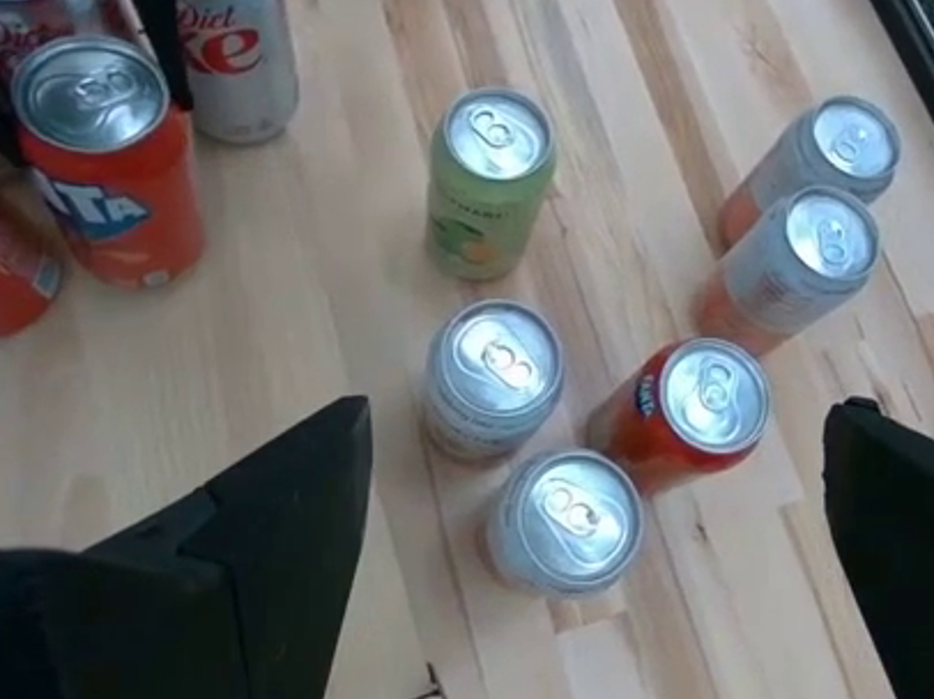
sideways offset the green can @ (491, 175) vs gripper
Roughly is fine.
left: 3 cm
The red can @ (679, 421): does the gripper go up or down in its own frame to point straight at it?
down
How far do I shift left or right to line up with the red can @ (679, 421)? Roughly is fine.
right: 5 cm
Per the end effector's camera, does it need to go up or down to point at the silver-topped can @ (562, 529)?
down
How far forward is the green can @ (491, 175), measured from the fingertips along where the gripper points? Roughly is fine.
27 cm
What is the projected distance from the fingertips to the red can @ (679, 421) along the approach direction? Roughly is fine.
20 cm
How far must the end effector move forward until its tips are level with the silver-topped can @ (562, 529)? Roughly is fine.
17 cm
